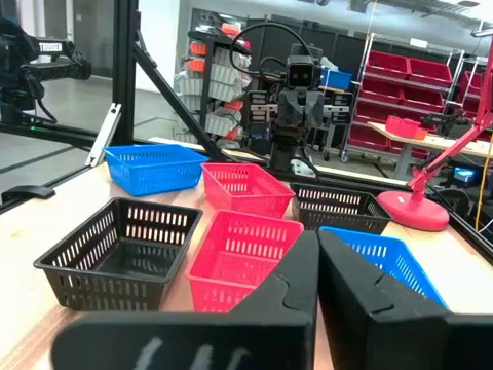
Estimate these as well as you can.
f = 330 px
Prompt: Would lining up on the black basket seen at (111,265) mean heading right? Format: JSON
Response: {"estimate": false}

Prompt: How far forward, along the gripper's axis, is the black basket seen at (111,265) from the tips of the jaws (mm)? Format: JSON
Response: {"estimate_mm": 211}

